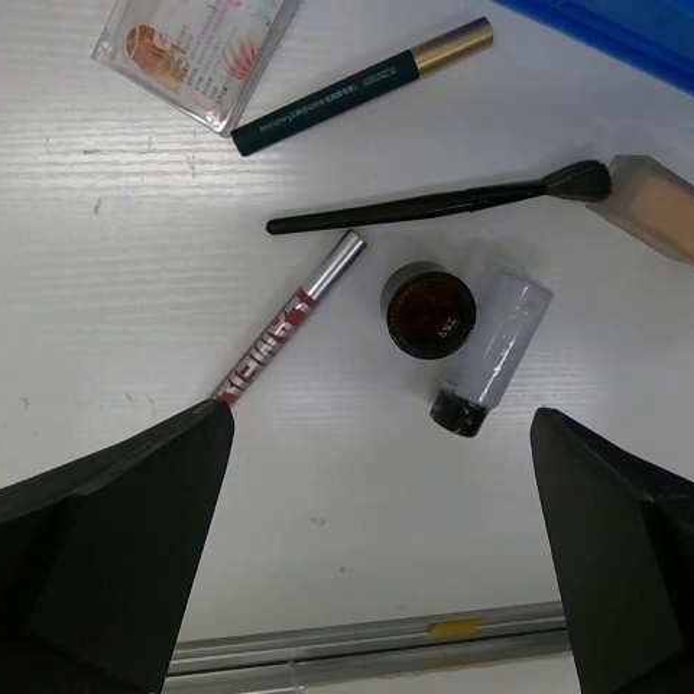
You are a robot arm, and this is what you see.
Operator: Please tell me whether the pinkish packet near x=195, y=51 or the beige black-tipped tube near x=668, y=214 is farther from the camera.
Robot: The beige black-tipped tube
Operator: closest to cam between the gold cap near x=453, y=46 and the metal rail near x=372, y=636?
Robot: The gold cap
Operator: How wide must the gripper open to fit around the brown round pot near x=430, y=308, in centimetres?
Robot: 5.1 cm
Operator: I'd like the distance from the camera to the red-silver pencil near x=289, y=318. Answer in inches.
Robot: 11.5 in
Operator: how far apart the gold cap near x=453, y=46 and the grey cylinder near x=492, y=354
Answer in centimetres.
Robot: 14.9 cm
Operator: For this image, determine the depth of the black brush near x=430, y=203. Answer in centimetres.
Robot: 28.6 cm
